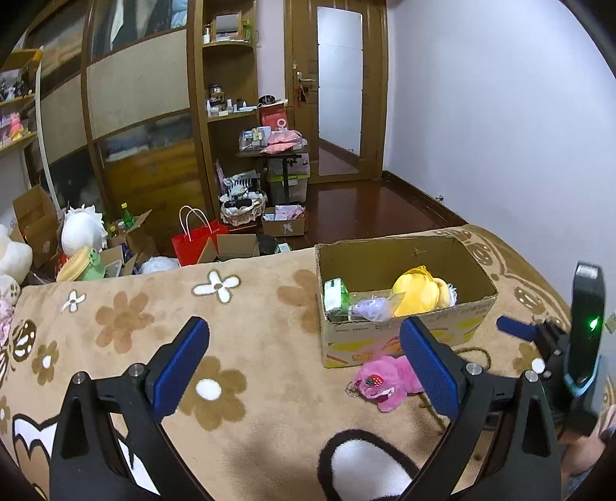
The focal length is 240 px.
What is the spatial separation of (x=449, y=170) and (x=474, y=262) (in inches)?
57.59

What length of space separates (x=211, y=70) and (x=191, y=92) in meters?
0.305

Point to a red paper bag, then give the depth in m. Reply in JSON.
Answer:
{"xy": [196, 242], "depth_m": 0.838}

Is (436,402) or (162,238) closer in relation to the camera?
(436,402)

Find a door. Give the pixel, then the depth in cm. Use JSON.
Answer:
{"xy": [338, 88], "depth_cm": 164.8}

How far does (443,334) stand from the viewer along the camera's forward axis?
26.9cm

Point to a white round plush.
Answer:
(81, 229)

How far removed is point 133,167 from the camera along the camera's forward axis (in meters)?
1.080

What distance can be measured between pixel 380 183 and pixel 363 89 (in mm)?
932

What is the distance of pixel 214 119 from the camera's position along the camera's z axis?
3.357ft

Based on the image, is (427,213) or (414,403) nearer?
(414,403)

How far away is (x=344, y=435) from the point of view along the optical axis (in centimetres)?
21.7

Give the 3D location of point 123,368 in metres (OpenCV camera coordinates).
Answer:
(-0.295, 0.190, 0.267)

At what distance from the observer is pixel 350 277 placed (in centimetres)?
38.3

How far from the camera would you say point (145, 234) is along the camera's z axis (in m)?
1.045

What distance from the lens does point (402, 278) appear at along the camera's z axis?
1.074 ft

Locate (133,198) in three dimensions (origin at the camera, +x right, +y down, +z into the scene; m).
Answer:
(-1.065, -0.334, 1.168)

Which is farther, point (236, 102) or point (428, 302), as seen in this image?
point (236, 102)

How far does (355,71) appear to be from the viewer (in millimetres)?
1566

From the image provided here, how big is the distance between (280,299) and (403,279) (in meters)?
0.208
